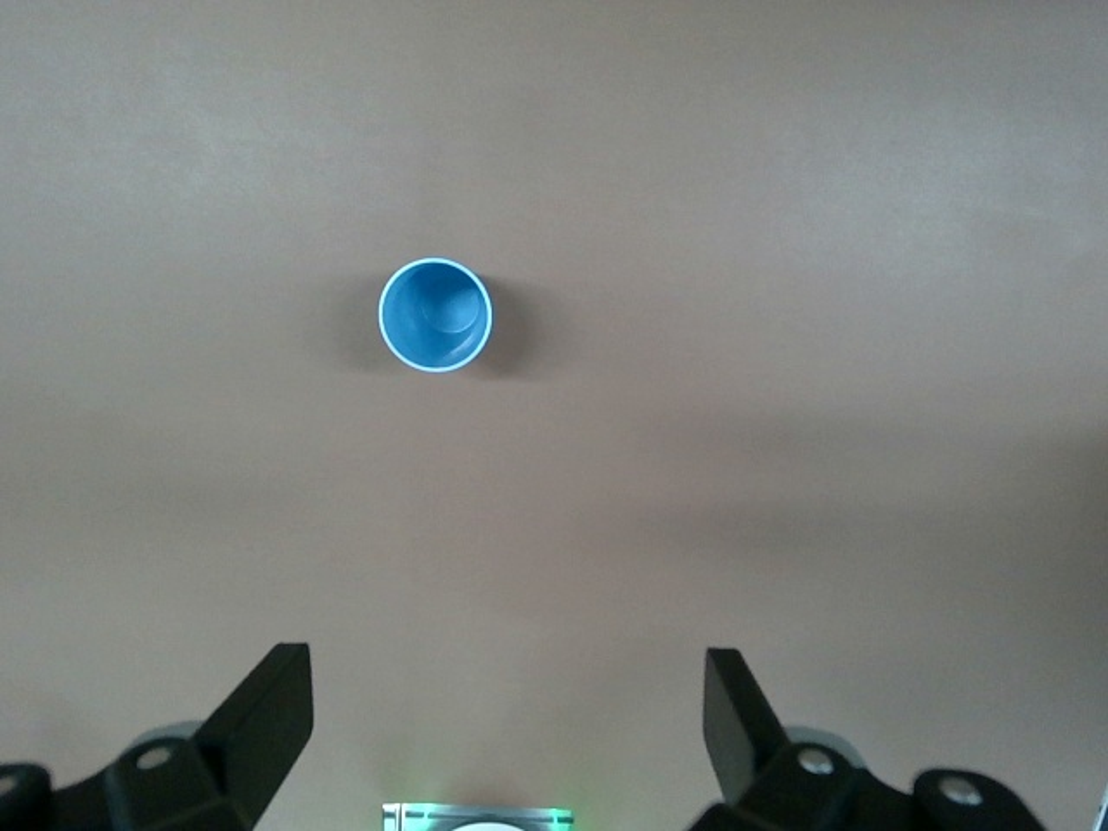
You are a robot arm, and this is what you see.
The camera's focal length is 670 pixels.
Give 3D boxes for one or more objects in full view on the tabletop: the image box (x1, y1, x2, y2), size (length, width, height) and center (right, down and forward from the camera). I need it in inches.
blue cup: [379, 258, 493, 372]; [3.0, 3.0, 3.2]; [-3.5, -3.2, 20.8] in

